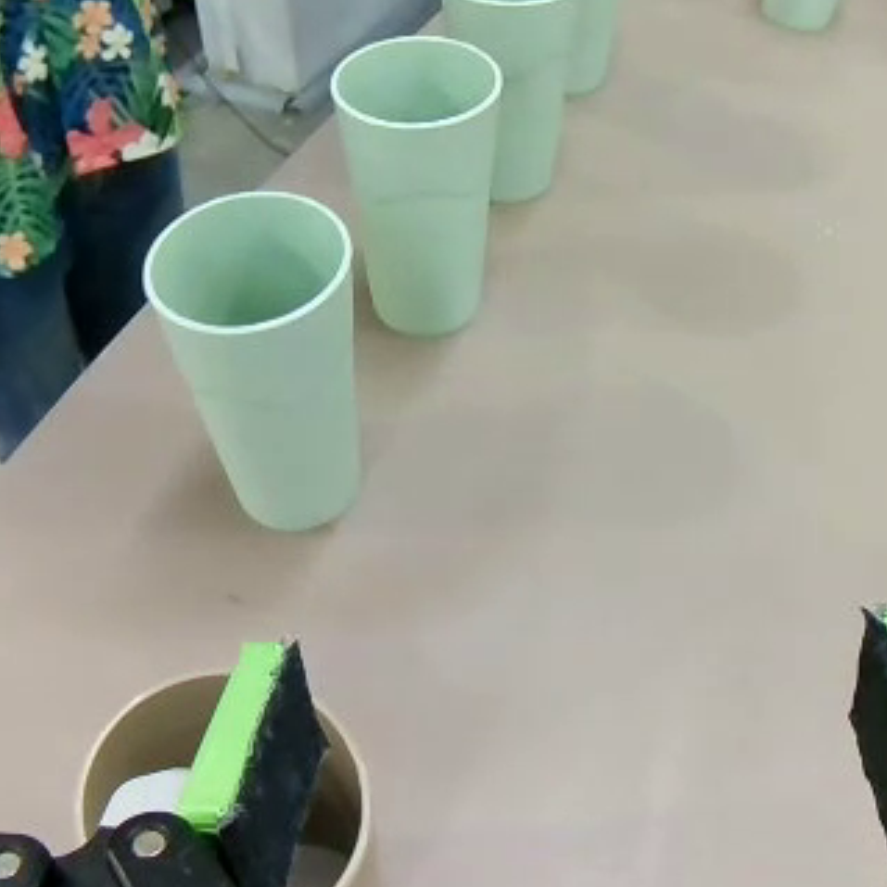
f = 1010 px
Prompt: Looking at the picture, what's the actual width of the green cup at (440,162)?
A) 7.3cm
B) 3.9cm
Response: A) 7.3cm

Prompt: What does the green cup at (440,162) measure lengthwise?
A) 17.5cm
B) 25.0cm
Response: A) 17.5cm

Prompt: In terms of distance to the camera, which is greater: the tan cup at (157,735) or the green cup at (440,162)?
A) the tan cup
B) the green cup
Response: B) the green cup

